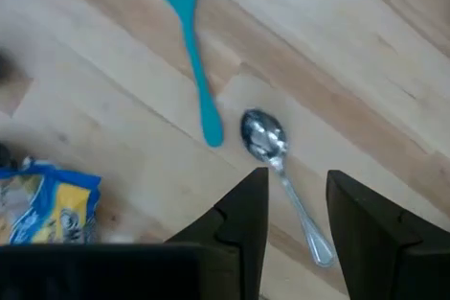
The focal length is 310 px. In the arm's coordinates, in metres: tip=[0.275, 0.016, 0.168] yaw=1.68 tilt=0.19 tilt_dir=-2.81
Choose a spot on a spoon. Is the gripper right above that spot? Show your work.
Spoon: at (262, 132)
Spot straight below the gripper: (289, 114)
Gap right in the image: about -0.024 m
Gap up in the image: about -0.014 m
Image right, in the arm's axes = (cos(yaw), sin(yaw)) = (cos(1.68), sin(1.68)) = (-0.109, 0.994)
Image up, in the arm's axes = (-sin(yaw), cos(yaw)) = (-0.994, -0.109)
Move = gap right * image right + gap up * image up = -0.024 * (-0.109, 0.994) + (-0.014) * (-0.994, -0.109) = (0.017, -0.022) m
Target = tip + move = (0.275, 0.016) + (0.017, -0.022) = (0.292, -0.006) m
Length of the move = sqrt(0.017^2 + (-0.022)^2) = 0.028 m
Lined up (within 0.02 m)? 0.028 >= 0.02, so no
